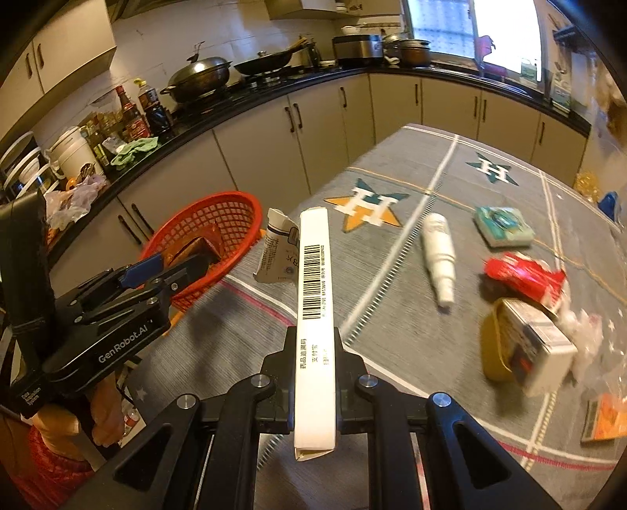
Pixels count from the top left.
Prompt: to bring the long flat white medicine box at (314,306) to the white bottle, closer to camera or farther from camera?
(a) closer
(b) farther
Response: b

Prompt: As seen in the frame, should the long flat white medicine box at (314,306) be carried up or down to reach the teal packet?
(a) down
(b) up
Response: b

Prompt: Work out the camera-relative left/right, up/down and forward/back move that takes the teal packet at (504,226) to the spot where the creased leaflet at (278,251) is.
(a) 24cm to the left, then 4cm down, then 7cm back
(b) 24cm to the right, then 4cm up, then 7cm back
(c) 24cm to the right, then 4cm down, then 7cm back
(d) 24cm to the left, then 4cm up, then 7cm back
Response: a

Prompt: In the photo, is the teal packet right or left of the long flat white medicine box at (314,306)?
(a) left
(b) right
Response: b

